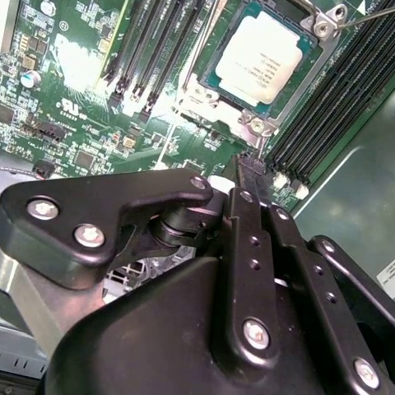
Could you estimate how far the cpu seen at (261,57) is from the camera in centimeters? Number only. 19.4
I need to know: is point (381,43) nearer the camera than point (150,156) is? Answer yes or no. yes
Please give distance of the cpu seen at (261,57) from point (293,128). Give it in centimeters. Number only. 5.5
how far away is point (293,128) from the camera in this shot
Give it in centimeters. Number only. 22.4
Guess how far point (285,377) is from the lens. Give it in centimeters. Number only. 6.4
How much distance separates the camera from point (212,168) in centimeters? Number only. 24.8
